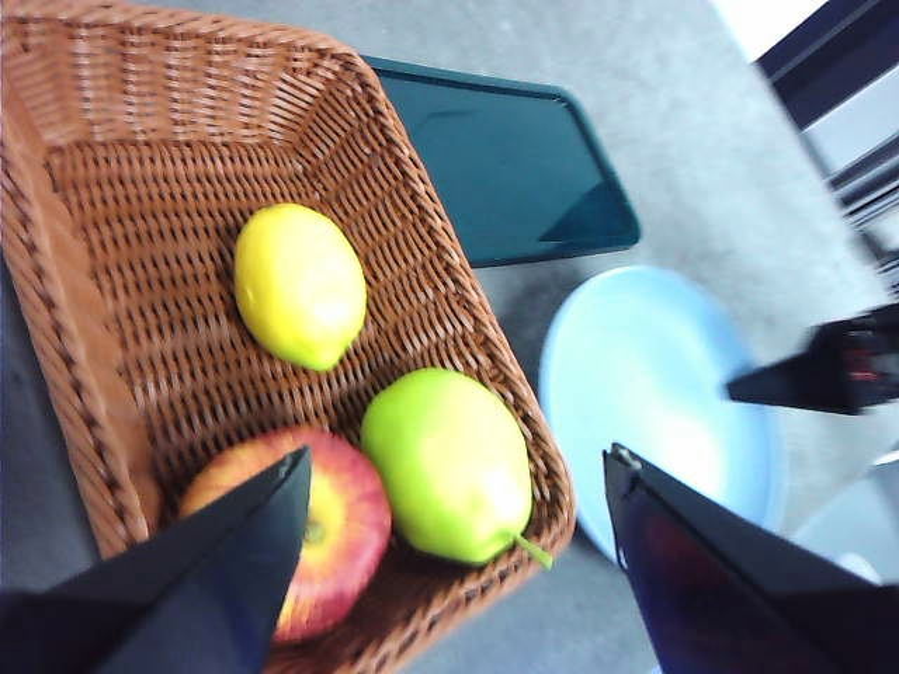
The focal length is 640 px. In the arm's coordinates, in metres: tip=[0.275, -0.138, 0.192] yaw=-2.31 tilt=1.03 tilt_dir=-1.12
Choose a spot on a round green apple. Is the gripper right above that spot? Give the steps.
Round green apple: pixel (450, 465)
Where the gripper would land: (234, 604)
Error right in the image ≈ 0.057 m
Error up in the image ≈ 0.045 m
Image right, in the arm's axes = (cos(yaw), sin(yaw)) = (cos(-2.31), sin(-2.31)) = (-0.674, -0.739)
Image up, in the arm's axes = (-sin(yaw), cos(yaw)) = (0.739, -0.674)
Move = error right × image right + error up × image up = 0.057 × (-0.674, -0.739) + 0.045 × (0.739, -0.674) = (-0.005, -0.072) m
Goal = tip + move = (0.275, -0.138) + (-0.005, -0.072) = (0.270, -0.210) m
Distance to move = √((-0.005)² + (-0.072)²) = 0.072 m
Lined up (within 0.02 m)? 0.072 ≥ 0.02, so no
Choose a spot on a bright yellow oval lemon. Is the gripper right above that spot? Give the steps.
Bright yellow oval lemon: pixel (298, 285)
Where the gripper would land: (234, 604)
Error right in the image ≈ -0.010 m (measured parallel to the ground, though from here the point appears right of the landing spot)
Error up in the image ≈ 0.118 m
Image right, in the arm's axes = (cos(yaw), sin(yaw)) = (cos(-2.31), sin(-2.31)) = (-0.674, -0.739)
Image up, in the arm's axes = (-sin(yaw), cos(yaw)) = (0.739, -0.674)
Move = error right × image right + error up × image up = -0.010 × (-0.674, -0.739) + 0.118 × (0.739, -0.674) = (0.094, -0.072) m
Goal = tip + move = (0.275, -0.138) + (0.094, -0.072) = (0.369, -0.210) m
Distance to move = √(0.094² + (-0.072)²) = 0.118 m
Lined up (within 0.02 m)? 0.118 ≥ 0.02, so no
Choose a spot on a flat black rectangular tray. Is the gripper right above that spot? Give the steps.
Flat black rectangular tray: pixel (513, 169)
Where the gripper would land: (234, 604)
Error right in the image ≈ 0.154 m
Error up in the image ≈ 0.330 m
Image right, in the arm's axes = (cos(yaw), sin(yaw)) = (cos(-2.31), sin(-2.31)) = (-0.674, -0.739)
Image up, in the arm's axes = (-sin(yaw), cos(yaw)) = (0.739, -0.674)
Move = error right × image right + error up × image up = 0.154 × (-0.674, -0.739) + 0.330 × (0.739, -0.674) = (0.140, -0.336) m
Goal = tip + move = (0.275, -0.138) + (0.140, -0.336) = (0.415, -0.474) m
Distance to move = √(0.140² + (-0.336)²) = 0.364 m
Lined up (within 0.02 m)? 0.364 ≥ 0.02, so no
